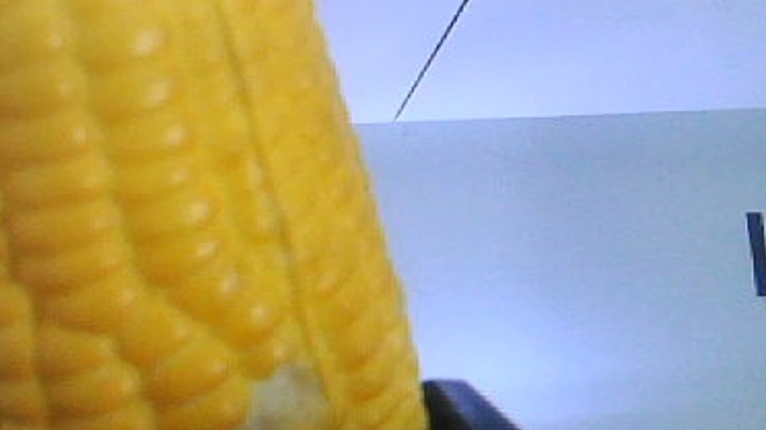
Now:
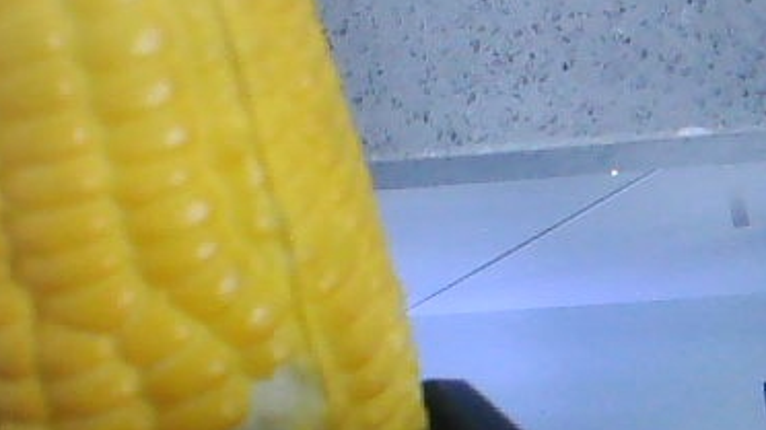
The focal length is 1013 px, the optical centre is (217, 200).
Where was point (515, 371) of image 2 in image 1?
[507, 195]
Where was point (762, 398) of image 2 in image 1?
[744, 228]
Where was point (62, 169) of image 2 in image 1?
moved
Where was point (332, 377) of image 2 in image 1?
moved
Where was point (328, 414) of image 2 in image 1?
moved
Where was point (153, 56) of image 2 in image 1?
moved
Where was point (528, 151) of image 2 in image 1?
out of view
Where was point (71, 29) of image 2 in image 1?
moved
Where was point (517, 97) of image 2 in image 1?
out of view
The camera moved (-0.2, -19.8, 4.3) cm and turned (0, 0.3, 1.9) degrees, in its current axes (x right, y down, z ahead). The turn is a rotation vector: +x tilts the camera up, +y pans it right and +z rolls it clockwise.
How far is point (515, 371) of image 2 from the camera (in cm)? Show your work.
Match in image 1: (507, 195)
Lens distortion: small
Corrected for the turn = (507, 195) rotated by (0, -0.3, -1.9) degrees = (501, 185)
Disparity in y = 185 − 371 = -186 px
Pixels from centre = 185 − 200 = -15 px
Depth = (focal length × move down − pixels from centre × move ahead) / disparity = (1013 × (-19.8) − (-15) × 4.3) / (-186) = (-20057.4 − (-64.5)) / (-186) = -19992.9 / (-186) = 107.5 cm
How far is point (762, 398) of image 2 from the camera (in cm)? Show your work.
Match in image 1: (744, 228)
Lens distortion: small
Corrected for the turn = (744, 228) rotated by (0, -0.3, -1.9) degrees = (738, 211)
Disparity in y = 211 − 398 = -187 px
Pixels from centre = 211 − 200 = 11 px
Depth = (focal length × move down − pixels from centre × move ahead) / disparity = (1013 × (-19.8) − 11 × 4.3) / (-187) = (-20057.4 − 47.3) / (-187) = -20104.7 / (-187) = 107.5 cm
